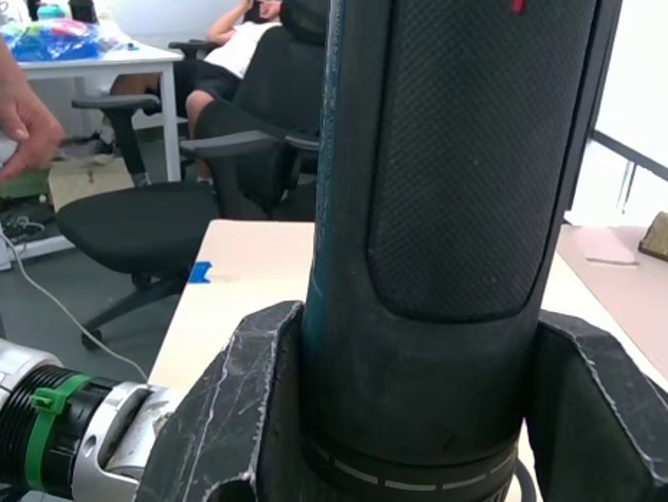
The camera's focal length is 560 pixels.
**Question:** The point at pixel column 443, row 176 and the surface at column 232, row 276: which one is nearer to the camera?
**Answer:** point at pixel column 443, row 176

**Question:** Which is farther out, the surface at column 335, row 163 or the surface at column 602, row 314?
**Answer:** surface at column 602, row 314

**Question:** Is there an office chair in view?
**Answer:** Yes, there is a black office chair in the background.

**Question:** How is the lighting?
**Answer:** The room is brightly lit, with the right side of the background washed out to white.

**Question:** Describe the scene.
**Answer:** A large black cylindrical object with a textured panel stands upright between two dark gripper jaws, in front of a light-coloured table. Behind it are black office chairs, a white desk with items on it, and a person leaning back in a seat. Part of a silver and black mechanical device with a green band shows at the lower left.

